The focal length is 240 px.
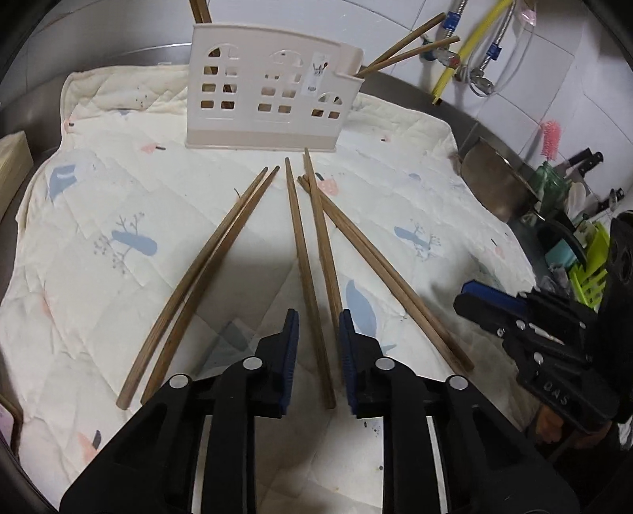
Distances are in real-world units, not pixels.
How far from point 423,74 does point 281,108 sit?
0.35 m

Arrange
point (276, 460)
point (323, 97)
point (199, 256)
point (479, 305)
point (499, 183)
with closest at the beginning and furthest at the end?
point (276, 460)
point (479, 305)
point (199, 256)
point (323, 97)
point (499, 183)

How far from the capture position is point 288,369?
80 millimetres

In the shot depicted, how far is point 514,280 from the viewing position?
26.1cm

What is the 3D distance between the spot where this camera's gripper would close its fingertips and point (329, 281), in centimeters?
4.5

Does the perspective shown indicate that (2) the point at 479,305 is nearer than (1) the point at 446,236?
Yes

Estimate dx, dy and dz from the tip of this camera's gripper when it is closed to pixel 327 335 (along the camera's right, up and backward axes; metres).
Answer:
(0.006, -0.017, -0.019)

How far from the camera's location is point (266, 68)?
17.9cm

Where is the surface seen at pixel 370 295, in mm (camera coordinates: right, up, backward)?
(38, -30, -178)

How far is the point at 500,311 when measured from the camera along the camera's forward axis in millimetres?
118

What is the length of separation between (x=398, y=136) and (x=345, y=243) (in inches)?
12.72

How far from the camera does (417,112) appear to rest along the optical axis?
400 mm

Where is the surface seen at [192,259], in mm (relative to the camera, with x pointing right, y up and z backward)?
(-88, -3, -153)

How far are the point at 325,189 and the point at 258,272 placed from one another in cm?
12.0

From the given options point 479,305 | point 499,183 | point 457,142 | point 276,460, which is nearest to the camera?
point 276,460

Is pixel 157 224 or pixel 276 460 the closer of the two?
pixel 276 460

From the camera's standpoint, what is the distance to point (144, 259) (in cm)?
13.9

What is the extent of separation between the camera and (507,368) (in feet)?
0.56

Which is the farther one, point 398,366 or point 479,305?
point 479,305

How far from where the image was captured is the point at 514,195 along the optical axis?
32.0cm

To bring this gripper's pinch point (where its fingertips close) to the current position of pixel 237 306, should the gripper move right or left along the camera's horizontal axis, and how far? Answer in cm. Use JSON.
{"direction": "left", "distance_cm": 5.1}

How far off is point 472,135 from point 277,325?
65.8 centimetres

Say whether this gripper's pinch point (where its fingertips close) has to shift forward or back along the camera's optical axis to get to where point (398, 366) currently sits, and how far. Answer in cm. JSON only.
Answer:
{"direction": "back", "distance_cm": 5.4}

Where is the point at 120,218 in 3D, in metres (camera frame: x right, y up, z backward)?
(-0.163, 0.031, -0.149)

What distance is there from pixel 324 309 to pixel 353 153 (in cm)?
24.0

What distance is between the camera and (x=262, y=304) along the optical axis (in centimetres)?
15.1

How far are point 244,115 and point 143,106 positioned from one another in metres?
0.16
